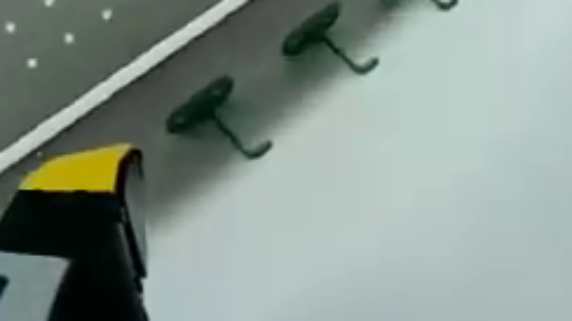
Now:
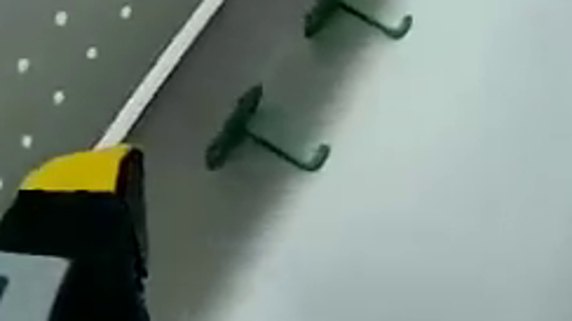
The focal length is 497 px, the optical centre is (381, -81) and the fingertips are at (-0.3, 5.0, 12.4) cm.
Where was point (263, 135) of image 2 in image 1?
[225, 122]
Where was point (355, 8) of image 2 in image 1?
[332, 42]
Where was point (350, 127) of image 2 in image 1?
[297, 133]
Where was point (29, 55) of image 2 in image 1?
[16, 21]
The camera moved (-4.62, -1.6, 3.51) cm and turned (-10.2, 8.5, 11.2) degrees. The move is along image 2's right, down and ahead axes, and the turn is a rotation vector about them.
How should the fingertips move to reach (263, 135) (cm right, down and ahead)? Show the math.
In image 1: (225, 122)
Lens distortion: large, but it mostly cancels out here
Without the rotation = (225, 122) rotated by (10.2, -8.5, -11.2) degrees = (187, 66)
Shift in x = 187 − 263 = -76 px
Pixels from centre = 187 − 381 = -194 px
Depth = (focal length × move right − pixels from centre × move ahead) ÷ shift = (497 × (-4.62) − (-194) × 3.51) ÷ (-76) = (-2296.14 − (-680.94)) ÷ (-76) = -1615.2 ÷ (-76) = 21.3 cm
Right of the camera ≈ -5.5 cm
Down from the camera ≈ 10.2 cm
Offset = (right, down, depth) − fingertips = (-5.5, 10.2, 21.3) − (-0.3, 5.0, 12.4) = (-5.2, 5.2, 8.9) cm
Between the fingers? no
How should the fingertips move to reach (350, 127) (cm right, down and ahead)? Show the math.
In image 1: (297, 133)
Lens distortion: large, but it mostly cancels out here
Without the rotation = (297, 133) rotated by (10.2, -8.5, -11.2) degrees = (261, 58)
Shift in x = 261 − 350 = -89 px
Pixels from centre = 261 − 381 = -120 px
Depth = (focal length × move right − pixels from centre × move ahead) ÷ shift = (497 × (-4.62) − (-120) × 3.51) ÷ (-89) = (-2296.14 − (-421.2)) ÷ (-89) = -1874.94 ÷ (-89) = 21.1 cm
Right of the camera ≈ -1.4 cm
Down from the camera ≈ 9.5 cm
Offset = (right, down, depth) − fingertips = (-1.4, 9.5, 21.1) − (-0.3, 5.0, 12.4) = (-1.1, 4.5, 8.7) cm
Between the fingers? no
